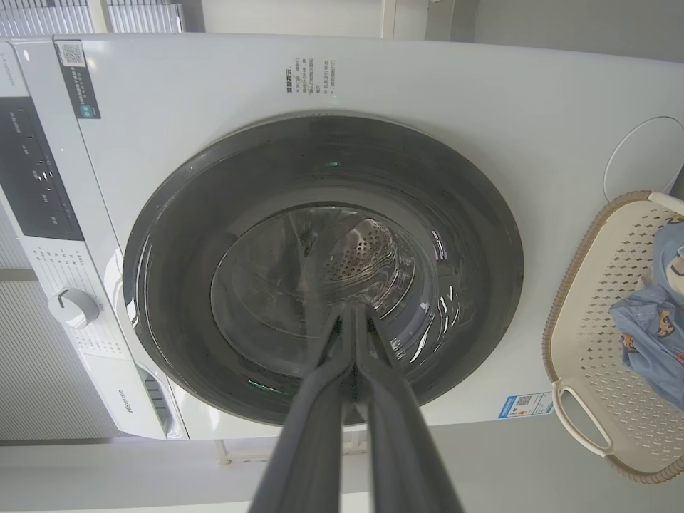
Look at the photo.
* **nearer the camera, pixel <120, 131> or pixel <606, 184>:** Pixel <120, 131>
* **measured depth of the door located at <174, 236>:** 37.1cm
* **pixel <355, 72> z-depth:** 36.2cm
* **distance between the door located at <174, 236> and pixel <501, 112>:** 37.8cm
* **depth reading for pixel <6, 97>:** 34.3cm
* **which farther pixel <496, 97> or pixel <420, 368>:** Pixel <420, 368>
* **estimated depth of pixel <501, 112>:** 38.9cm
* **spatial distance pixel <355, 72> to pixel <420, 368>:** 40.5cm
